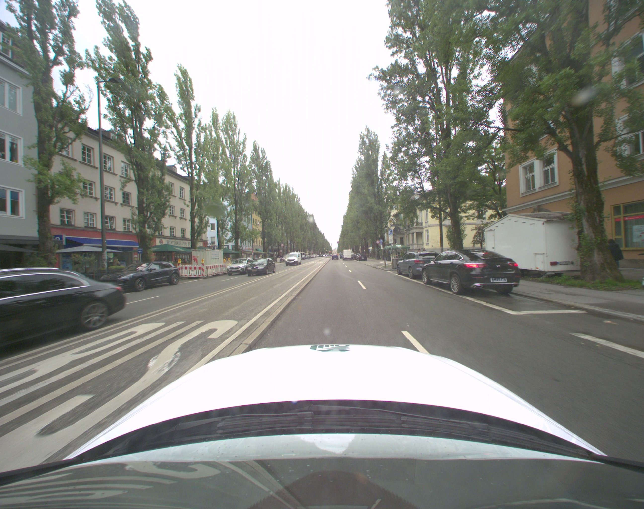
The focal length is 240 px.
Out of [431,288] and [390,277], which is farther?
[390,277]

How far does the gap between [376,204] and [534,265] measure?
3722cm

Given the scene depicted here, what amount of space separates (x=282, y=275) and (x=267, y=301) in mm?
10079

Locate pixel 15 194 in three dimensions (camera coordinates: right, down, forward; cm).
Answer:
(-2222, -415, 1719)

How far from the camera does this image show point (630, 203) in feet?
42.1

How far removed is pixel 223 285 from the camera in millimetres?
13737

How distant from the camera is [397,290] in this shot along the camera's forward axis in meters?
9.91

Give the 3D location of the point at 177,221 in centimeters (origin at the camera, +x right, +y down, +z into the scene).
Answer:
(-2145, -447, 3463)

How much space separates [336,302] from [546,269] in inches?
368

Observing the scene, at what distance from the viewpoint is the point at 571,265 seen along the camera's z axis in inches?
396

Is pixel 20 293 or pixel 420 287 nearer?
pixel 20 293

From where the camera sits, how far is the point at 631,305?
19.1 feet

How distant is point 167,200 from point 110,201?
25.9 feet

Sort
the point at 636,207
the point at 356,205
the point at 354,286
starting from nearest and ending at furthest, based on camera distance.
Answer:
the point at 354,286
the point at 636,207
the point at 356,205

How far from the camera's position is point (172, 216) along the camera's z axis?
33.6 meters

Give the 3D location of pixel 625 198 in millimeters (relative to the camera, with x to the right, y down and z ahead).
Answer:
(16156, -2919, 13000)

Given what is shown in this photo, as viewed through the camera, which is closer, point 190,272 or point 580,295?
point 580,295

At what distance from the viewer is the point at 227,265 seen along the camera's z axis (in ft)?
81.8

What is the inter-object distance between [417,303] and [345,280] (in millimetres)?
6730

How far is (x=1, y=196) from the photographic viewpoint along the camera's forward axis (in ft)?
54.2

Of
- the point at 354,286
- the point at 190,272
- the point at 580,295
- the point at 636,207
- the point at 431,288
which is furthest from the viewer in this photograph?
the point at 190,272

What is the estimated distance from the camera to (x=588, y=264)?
892cm

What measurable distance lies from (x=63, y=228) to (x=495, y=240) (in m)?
31.9
